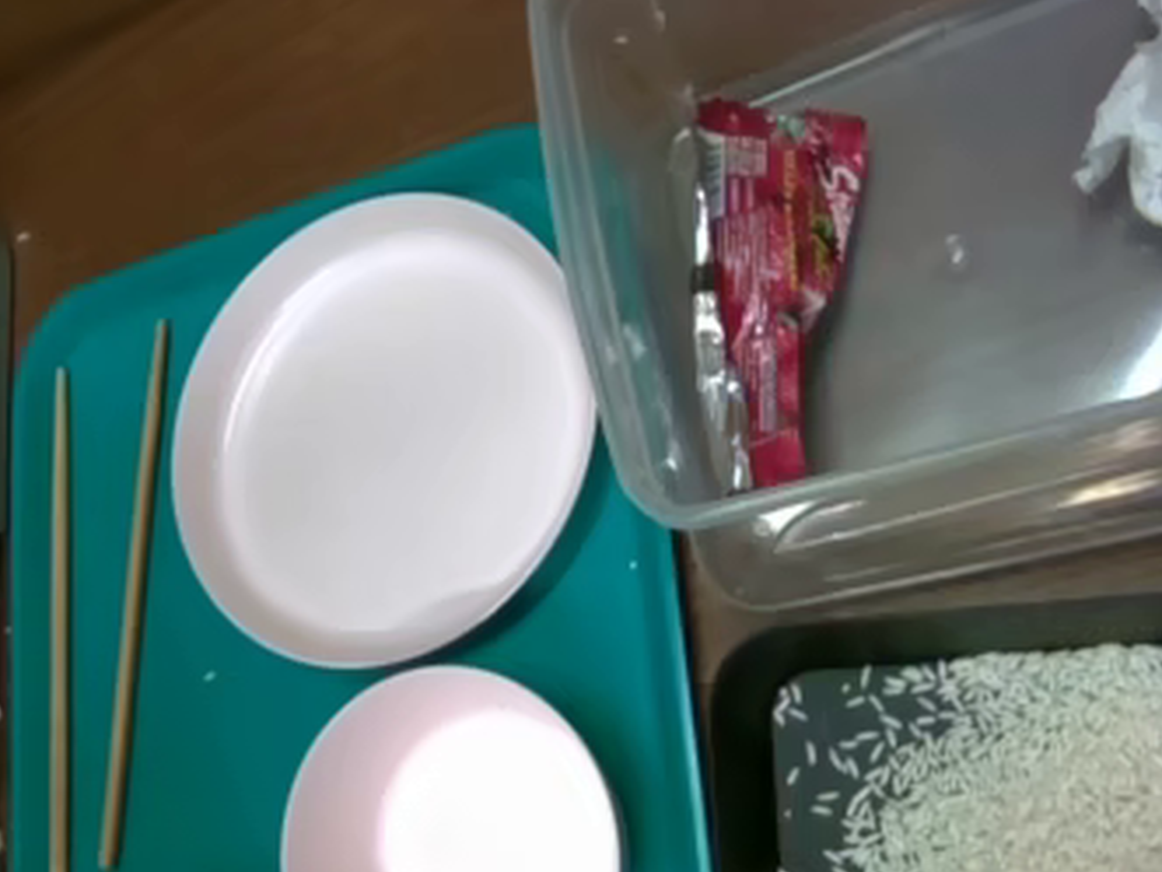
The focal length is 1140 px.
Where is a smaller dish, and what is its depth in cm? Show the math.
Position in the image: (453, 835)
Opposite edges: (285, 861), (621, 861)
Size in pixels = 621 - 285 = 336 px
Real size ≈ 11.3 cm
Distance from the camera = focal length × real size / size in pixels = 1140 × 11.3 / 336 = 38.3 cm
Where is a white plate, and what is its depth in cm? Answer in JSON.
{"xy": [383, 407], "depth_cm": 44.9}
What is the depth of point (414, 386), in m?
0.44
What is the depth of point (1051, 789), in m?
0.33
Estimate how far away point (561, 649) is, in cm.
40.4
